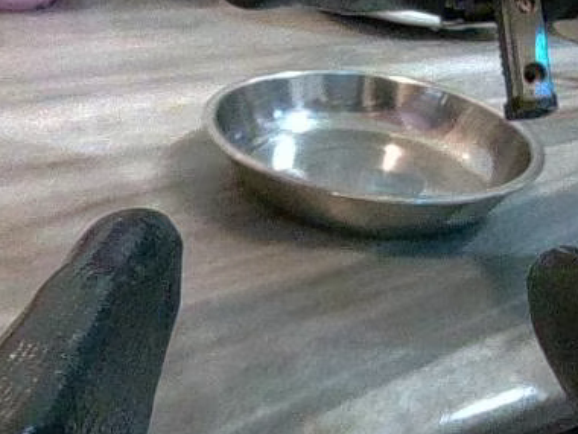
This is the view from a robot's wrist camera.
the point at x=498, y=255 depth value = 25.0 cm
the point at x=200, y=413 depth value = 17.1 cm
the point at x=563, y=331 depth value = 9.3 cm
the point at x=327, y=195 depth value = 22.9 cm
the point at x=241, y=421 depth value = 16.9 cm
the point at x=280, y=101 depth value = 32.0 cm
